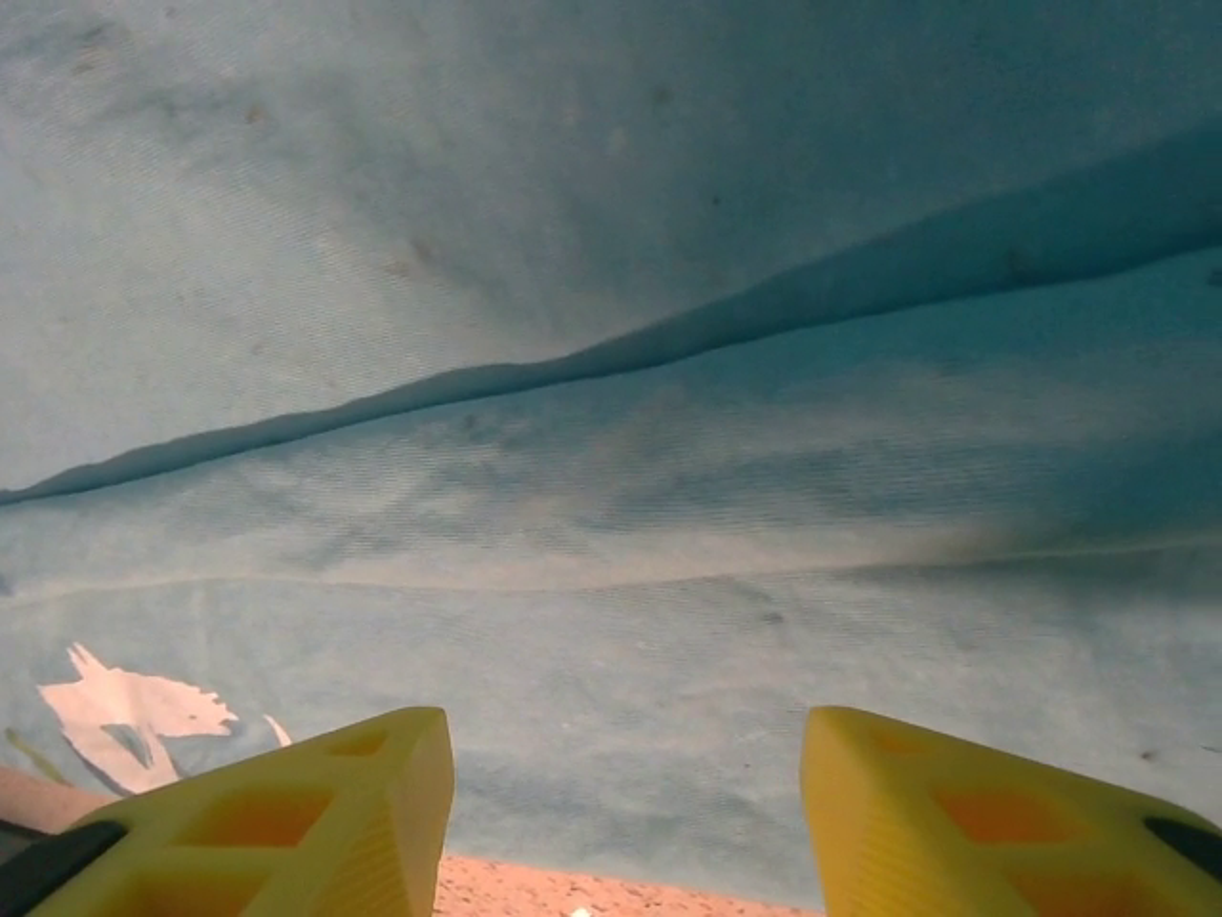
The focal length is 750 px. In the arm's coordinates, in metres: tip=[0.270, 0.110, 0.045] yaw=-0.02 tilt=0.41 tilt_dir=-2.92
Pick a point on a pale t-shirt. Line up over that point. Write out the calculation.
Pale t-shirt: at (611, 478)
Going straight down, the gripper lands at: (701, 590)
Offset right in the picture ~ -0.013 m
Offset up in the picture ~ 0.020 m
Picture right, in the arm's axes = (cos(yaw), sin(yaw)) = (cos(-0.02), sin(-0.02)) = (1.000, -0.020)
Picture up, in the arm's axes = (-sin(yaw), cos(yaw)) = (0.020, 1.000)
Move = offset right * picture right + offset up * picture up = -0.013 * (1.000, -0.020) + 0.020 * (0.020, 1.000) = (-0.013, 0.020) m
Goal = tip + move = (0.270, 0.110) + (-0.013, 0.020) = (0.257, 0.130) m
Distance to move = sqrt((-0.013)**2 + 0.020**2) = 0.024 m
Lined up before moving (within 0.02 m)? 0.024 >= 0.02, so no
